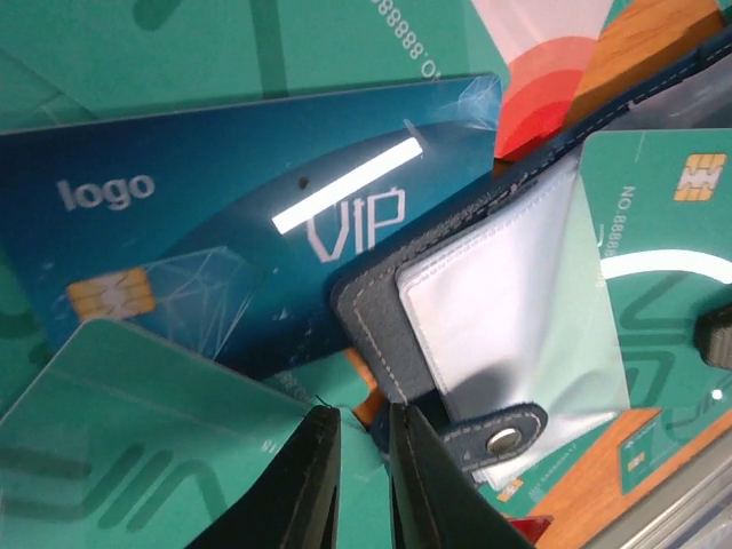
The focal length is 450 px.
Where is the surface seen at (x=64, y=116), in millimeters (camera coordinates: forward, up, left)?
(61, 21, 41)

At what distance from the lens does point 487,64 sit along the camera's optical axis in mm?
85

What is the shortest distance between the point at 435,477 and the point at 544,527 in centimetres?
18.1

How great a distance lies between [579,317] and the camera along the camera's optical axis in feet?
0.400

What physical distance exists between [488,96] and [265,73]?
44mm

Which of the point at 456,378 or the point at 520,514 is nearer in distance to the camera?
the point at 456,378

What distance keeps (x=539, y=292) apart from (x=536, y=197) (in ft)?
0.087

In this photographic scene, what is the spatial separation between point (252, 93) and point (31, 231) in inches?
1.51

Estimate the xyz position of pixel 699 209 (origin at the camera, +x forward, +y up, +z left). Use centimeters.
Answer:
(10.6, 1.5, -8.1)

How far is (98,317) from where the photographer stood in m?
0.074

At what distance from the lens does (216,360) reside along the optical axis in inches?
3.43

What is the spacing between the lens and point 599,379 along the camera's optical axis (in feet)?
0.448

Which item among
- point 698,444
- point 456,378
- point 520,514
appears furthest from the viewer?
point 698,444

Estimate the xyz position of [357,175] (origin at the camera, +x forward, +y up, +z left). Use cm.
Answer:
(8.3, 1.8, 0.1)

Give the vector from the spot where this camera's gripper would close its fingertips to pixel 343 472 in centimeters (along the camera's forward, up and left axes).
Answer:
(2.5, -2.0, 0.6)

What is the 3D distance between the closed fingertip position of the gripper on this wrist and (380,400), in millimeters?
19

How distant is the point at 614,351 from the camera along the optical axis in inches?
5.19

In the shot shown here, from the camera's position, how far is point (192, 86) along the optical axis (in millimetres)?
66

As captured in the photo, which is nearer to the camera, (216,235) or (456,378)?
(216,235)

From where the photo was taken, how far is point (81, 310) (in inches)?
2.84

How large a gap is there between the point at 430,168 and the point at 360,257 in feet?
0.074

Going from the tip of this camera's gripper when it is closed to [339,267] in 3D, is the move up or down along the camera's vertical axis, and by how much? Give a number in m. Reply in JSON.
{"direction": "up", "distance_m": 0.035}

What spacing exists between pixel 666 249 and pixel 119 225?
12.3cm

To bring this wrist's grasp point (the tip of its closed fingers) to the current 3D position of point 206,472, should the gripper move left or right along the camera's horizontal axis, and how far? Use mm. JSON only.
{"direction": "left", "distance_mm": 35}

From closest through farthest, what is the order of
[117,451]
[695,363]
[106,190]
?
[106,190], [117,451], [695,363]

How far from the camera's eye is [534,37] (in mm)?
88
